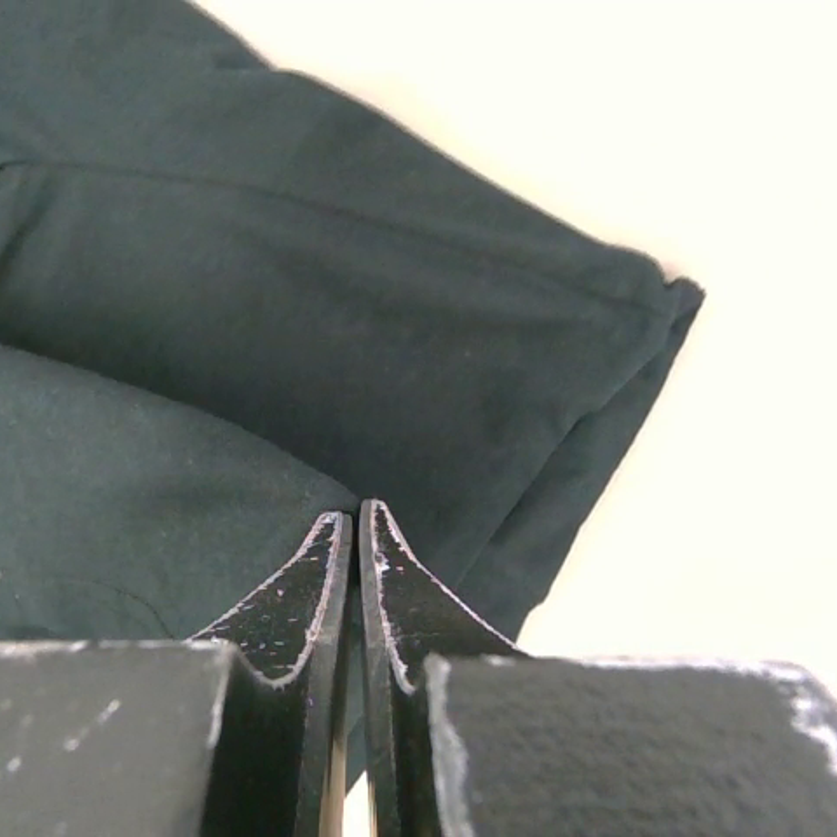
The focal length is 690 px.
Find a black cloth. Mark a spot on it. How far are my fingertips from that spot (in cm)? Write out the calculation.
Where the fingertips would meet: at (357, 517), depth ≈ 14.9 cm
Black cloth: at (86, 183), depth ≈ 25.3 cm
Forward = object depth - fingertip depth = 25.3 - 14.9 = 10.4 cm
Right of the fingertips ≈ -10.4 cm
Down from the fingertips ≈ -11.0 cm
Straight-line distance = √(forward² + right² + down²) = √(10.4² + (-10.4)² + (-11.0)²) = 18.4 cm
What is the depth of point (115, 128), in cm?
25.2
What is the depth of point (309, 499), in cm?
19.9
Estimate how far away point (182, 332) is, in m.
0.257
